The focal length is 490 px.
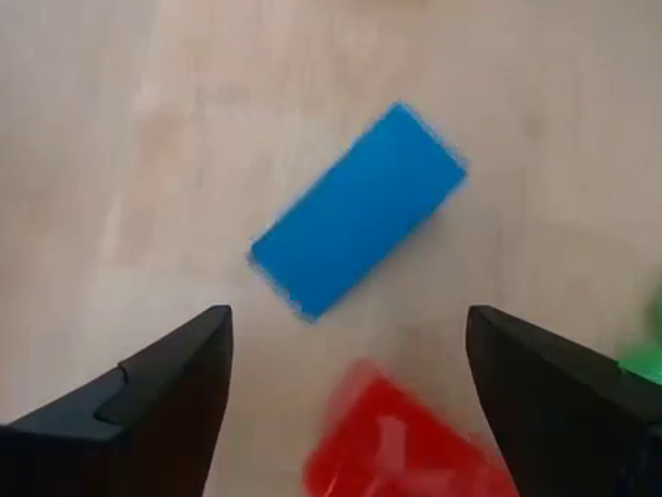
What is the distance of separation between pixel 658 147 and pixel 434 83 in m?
0.087

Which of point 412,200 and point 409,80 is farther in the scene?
point 409,80

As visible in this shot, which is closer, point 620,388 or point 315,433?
point 620,388

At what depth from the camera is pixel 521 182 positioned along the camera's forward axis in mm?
172

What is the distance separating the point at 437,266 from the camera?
160mm

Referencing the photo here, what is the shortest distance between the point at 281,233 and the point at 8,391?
0.088 meters

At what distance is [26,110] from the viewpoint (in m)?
0.147

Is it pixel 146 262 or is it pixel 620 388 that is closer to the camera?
pixel 620 388

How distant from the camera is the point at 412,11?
179 millimetres

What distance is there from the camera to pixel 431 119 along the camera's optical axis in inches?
6.73

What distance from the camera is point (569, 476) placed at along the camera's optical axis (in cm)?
7.4

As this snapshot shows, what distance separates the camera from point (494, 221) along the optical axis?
0.167 m

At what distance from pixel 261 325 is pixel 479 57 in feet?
0.405

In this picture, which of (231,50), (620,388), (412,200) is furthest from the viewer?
(231,50)

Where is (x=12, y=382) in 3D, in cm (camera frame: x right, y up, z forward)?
(-9.0, -3.8, 13.1)

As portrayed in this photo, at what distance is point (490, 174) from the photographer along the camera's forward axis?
17.0cm

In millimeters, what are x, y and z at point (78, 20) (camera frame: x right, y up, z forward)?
(-84, 76, 156)

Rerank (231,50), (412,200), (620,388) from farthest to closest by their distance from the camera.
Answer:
(231,50)
(412,200)
(620,388)

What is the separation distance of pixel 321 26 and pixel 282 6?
1.5 centimetres

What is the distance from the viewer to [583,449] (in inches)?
2.79

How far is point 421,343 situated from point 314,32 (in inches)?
4.40

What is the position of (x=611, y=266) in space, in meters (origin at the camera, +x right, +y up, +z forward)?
(0.096, -0.006, 0.171)

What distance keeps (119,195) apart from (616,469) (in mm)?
139
